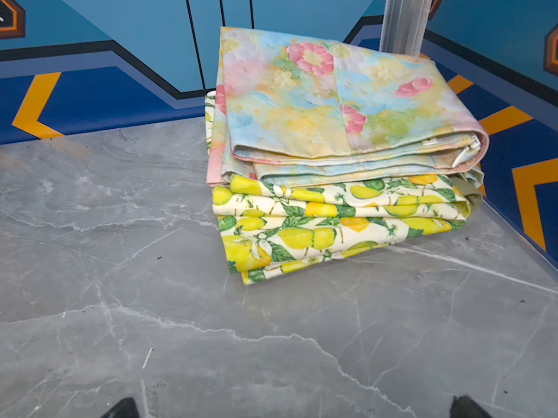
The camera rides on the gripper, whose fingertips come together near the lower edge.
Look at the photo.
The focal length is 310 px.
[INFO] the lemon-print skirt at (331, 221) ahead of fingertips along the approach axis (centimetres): 14
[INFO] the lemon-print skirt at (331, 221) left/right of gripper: right
